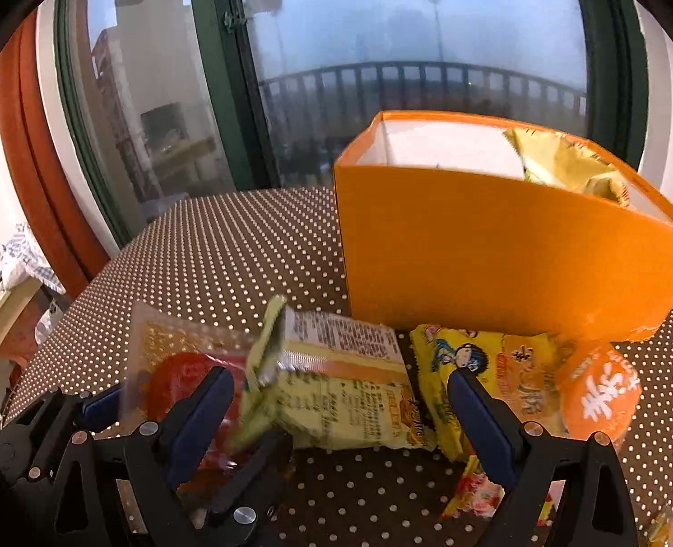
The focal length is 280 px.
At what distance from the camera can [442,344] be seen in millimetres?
144

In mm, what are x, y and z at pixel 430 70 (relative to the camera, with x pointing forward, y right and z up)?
(397, 174, 387)

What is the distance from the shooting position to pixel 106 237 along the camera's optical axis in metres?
0.894

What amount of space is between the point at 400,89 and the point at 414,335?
0.490 metres

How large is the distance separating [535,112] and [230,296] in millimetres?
604

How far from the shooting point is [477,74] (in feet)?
1.215

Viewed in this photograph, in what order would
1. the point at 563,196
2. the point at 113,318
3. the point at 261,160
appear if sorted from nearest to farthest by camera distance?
1. the point at 563,196
2. the point at 113,318
3. the point at 261,160

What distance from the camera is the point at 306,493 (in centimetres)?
11.3

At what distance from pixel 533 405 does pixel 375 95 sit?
557 millimetres

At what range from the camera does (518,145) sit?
0.197m

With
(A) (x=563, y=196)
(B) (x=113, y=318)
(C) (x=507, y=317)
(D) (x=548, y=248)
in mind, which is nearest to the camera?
(A) (x=563, y=196)

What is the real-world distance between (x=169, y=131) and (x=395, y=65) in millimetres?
621

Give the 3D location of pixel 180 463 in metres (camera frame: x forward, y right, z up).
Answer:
(0.057, -0.046, -0.054)

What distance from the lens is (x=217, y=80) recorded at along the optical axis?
0.442 m

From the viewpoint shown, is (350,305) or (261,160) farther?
(261,160)

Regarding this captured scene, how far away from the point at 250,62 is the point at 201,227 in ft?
1.330

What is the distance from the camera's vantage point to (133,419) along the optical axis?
8.6cm

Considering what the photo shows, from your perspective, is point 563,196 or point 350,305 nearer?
point 563,196

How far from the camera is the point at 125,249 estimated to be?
394 millimetres

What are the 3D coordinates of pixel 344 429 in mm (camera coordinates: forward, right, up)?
(106, 3, -67)

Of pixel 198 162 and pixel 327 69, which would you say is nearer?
pixel 327 69

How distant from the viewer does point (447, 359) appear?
136 millimetres

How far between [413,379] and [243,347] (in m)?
0.125
